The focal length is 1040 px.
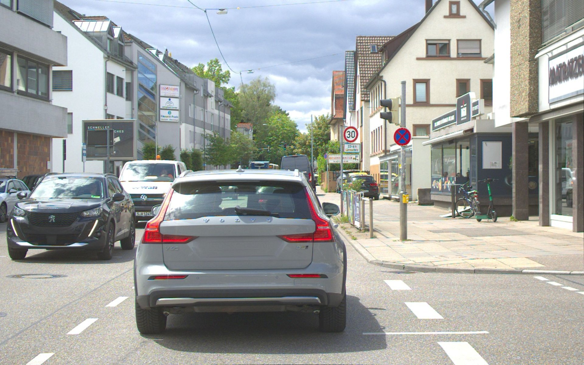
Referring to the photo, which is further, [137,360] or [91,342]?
[91,342]

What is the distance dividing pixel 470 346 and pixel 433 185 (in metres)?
42.5

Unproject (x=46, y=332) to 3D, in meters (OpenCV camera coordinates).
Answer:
(-2.23, 1.40, 9.51)

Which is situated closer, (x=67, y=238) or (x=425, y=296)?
(x=425, y=296)

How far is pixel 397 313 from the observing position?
1082cm

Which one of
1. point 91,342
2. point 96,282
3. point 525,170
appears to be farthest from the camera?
point 525,170

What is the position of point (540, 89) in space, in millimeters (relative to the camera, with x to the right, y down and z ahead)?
(6283, -2210, 26085)

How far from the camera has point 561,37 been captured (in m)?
25.3

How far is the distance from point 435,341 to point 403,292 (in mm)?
4139

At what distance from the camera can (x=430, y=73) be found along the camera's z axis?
217ft

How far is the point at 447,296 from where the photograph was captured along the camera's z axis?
40.9 ft

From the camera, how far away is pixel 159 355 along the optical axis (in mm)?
8268

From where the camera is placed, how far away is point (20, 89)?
154 ft

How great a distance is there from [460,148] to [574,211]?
17193 mm

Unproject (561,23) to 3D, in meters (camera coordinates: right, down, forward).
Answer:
(6.58, -3.74, 25.28)

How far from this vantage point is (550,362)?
25.9 feet

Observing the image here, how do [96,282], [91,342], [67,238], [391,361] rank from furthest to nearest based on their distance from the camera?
[67,238]
[96,282]
[91,342]
[391,361]

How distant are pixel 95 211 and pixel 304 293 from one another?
10513 millimetres

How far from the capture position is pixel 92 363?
7.93 metres

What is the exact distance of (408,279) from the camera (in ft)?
49.5

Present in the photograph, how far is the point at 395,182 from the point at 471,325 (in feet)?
161

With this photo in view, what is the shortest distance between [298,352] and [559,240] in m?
13.9
